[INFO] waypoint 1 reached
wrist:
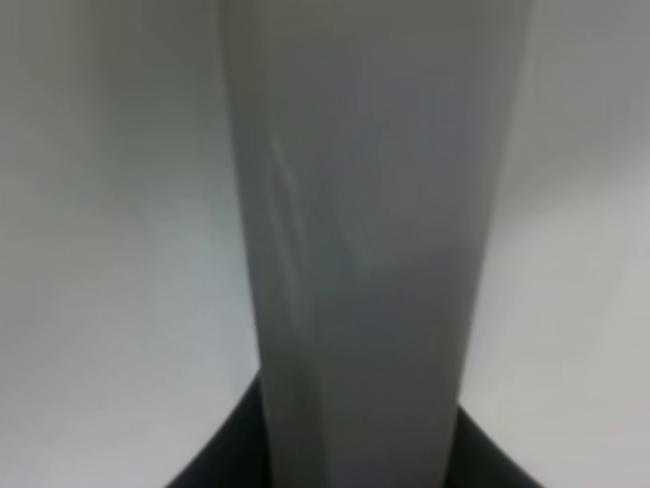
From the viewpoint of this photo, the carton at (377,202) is 0.14 meters away.
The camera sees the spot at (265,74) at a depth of 0.13 meters.
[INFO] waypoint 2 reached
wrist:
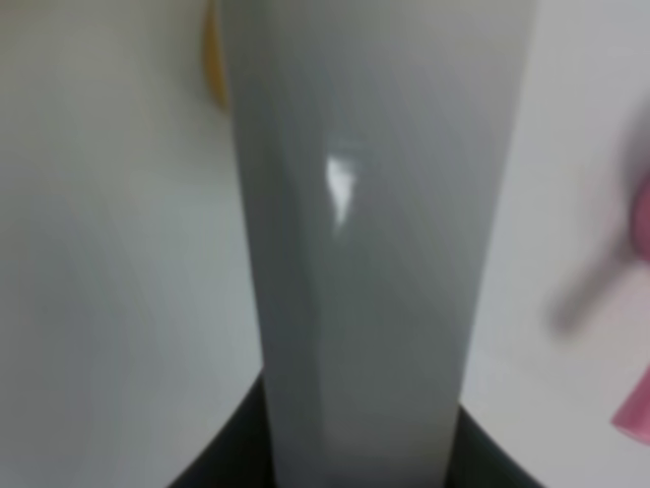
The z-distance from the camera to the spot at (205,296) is 0.31 meters.
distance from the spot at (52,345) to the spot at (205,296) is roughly 0.08 meters
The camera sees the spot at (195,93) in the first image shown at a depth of 0.13 meters.
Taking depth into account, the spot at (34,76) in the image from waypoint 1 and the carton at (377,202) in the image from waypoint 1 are 0.08 meters apart.
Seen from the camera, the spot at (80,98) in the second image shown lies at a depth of 0.28 meters.
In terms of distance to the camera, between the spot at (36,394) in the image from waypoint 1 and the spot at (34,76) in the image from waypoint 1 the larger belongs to the spot at (36,394) in the image from waypoint 1.
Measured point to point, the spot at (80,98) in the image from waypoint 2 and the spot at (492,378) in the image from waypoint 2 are 0.25 meters apart.
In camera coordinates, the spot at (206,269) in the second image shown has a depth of 0.30 meters.
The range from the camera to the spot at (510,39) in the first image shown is 0.13 meters.
